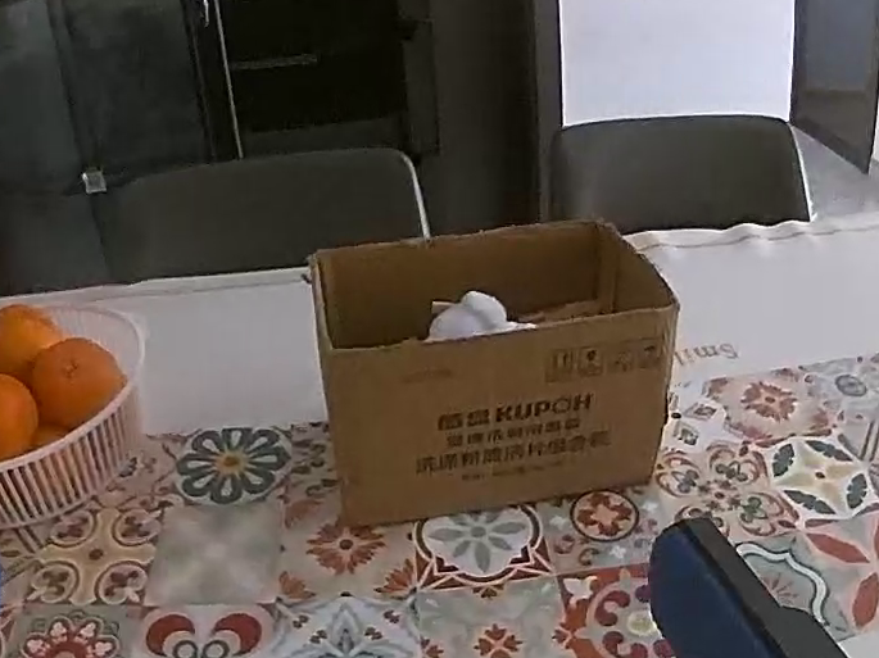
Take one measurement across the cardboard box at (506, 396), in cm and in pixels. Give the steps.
Real size: about 20.4 cm
Edges: (487, 232), (519, 502)
Size in pixels = sqrt((519 - 487)^2 + (502 - 232)^2) = 272 px
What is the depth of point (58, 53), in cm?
169.2
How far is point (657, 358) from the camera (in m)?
0.477
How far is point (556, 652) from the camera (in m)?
0.426
